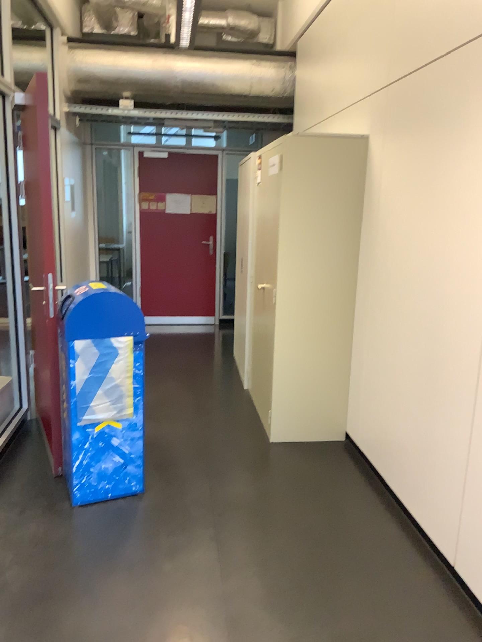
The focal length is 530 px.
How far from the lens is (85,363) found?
256cm

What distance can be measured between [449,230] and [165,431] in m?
2.22

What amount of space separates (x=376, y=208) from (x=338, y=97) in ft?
3.61

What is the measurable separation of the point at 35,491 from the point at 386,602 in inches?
69.4

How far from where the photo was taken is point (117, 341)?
2578 mm

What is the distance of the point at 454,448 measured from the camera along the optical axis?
7.04 feet

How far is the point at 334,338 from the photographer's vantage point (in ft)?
11.0

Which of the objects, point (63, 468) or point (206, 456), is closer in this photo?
point (63, 468)

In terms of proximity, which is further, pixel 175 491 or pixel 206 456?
pixel 206 456

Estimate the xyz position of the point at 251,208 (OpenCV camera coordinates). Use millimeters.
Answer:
(89, -858, 4332)

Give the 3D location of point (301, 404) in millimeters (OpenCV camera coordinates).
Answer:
(391, 574, 3414)

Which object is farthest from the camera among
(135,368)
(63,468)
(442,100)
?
(63,468)

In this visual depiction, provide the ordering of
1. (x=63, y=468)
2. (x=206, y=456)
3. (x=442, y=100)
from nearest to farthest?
(x=442, y=100)
(x=63, y=468)
(x=206, y=456)

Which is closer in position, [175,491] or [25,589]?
[25,589]

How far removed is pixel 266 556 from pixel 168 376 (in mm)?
2545

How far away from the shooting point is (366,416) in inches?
126

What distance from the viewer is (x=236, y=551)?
2.32m

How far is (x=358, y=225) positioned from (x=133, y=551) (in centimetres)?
218

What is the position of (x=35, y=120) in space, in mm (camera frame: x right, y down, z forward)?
(-1009, -955, 2633)

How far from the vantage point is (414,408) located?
252 centimetres

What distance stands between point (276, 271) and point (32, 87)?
5.30ft

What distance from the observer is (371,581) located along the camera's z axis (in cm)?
216

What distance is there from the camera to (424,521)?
243 centimetres
